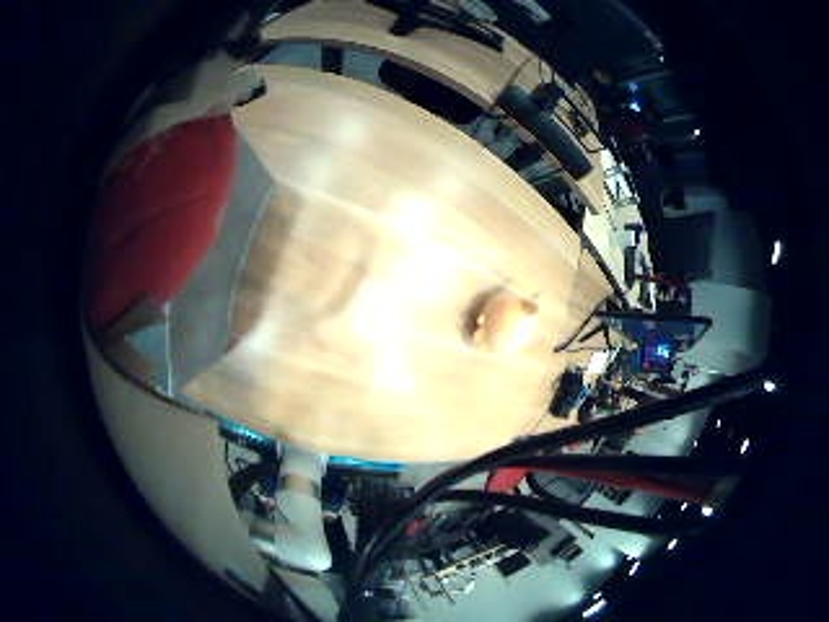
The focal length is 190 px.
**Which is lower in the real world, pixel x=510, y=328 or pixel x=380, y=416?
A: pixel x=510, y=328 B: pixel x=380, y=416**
B: pixel x=380, y=416

